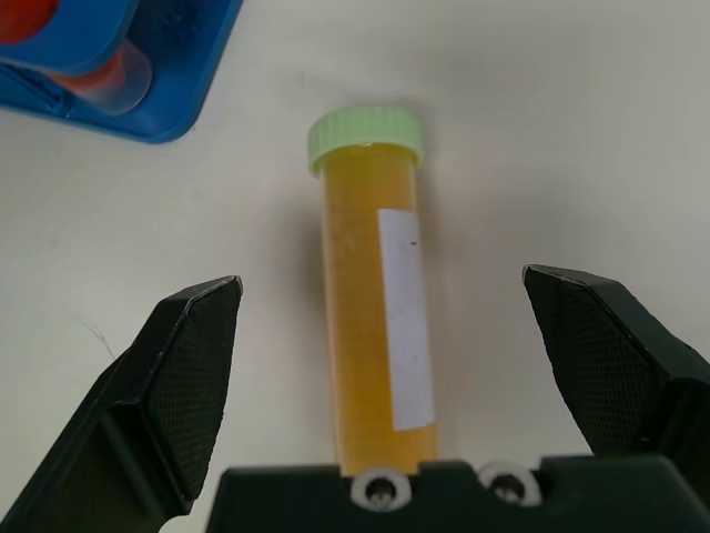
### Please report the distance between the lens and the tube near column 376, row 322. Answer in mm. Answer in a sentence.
Along the camera's viewing axis, the tube near column 376, row 322 is 117 mm out.

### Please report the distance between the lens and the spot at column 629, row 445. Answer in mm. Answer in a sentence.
Along the camera's viewing axis, the spot at column 629, row 445 is 68 mm out.

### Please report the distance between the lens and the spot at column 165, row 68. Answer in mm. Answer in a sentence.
Along the camera's viewing axis, the spot at column 165, row 68 is 158 mm out.

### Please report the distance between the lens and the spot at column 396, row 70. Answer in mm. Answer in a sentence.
Along the camera's viewing axis, the spot at column 396, row 70 is 155 mm out.

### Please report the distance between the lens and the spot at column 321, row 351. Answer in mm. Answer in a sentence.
Along the camera's viewing axis, the spot at column 321, row 351 is 140 mm out.

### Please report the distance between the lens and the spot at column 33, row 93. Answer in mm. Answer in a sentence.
Along the camera's viewing axis, the spot at column 33, row 93 is 164 mm out.

